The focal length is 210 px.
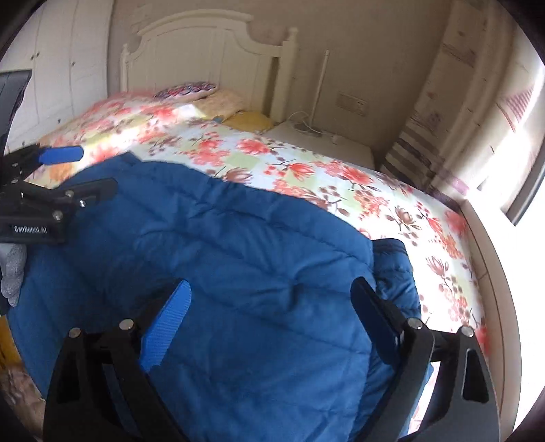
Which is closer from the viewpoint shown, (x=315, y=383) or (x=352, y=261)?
(x=315, y=383)

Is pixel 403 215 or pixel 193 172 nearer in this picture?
pixel 193 172

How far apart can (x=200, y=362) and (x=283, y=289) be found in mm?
79

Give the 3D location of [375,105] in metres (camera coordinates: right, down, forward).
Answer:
(0.538, -0.602, 0.891)

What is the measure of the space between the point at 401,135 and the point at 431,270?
2.336ft

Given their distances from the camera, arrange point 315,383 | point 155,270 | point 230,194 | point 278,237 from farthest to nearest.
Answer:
point 230,194 > point 278,237 > point 155,270 > point 315,383

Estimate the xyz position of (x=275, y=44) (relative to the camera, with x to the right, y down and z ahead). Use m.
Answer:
(0.021, -0.943, 0.842)

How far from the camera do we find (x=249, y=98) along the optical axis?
1.072 meters

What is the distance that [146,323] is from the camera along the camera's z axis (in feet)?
0.217

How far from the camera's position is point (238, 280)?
0.149 m

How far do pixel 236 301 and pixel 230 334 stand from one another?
0.025m

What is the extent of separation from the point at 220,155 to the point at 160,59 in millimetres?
1404

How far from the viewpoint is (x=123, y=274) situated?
0.439 feet

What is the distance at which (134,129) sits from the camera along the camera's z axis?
397 mm

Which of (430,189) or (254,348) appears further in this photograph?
(430,189)

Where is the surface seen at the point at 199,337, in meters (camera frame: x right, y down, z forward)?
(-0.046, 0.074, 0.115)

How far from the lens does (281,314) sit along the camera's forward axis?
13.6 centimetres

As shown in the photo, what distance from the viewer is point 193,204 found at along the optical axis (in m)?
0.208

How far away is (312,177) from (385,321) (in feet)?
1.107

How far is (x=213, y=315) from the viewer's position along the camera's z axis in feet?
0.418

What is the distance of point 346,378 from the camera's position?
0.108 m

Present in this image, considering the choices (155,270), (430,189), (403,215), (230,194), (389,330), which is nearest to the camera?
(389,330)

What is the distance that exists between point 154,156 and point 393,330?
0.445 meters
